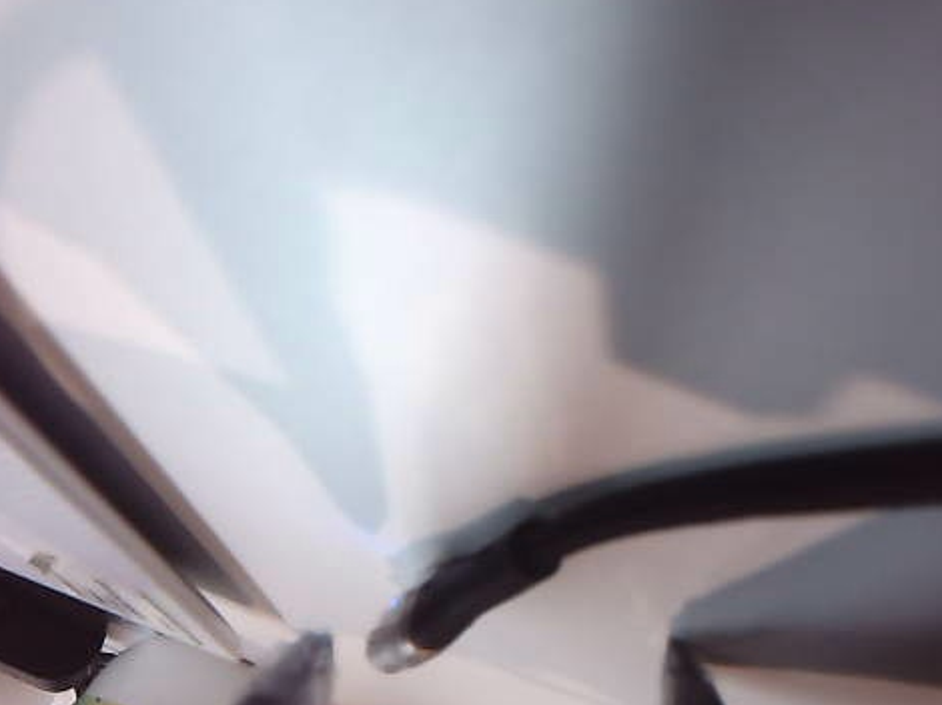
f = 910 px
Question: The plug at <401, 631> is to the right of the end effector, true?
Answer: no

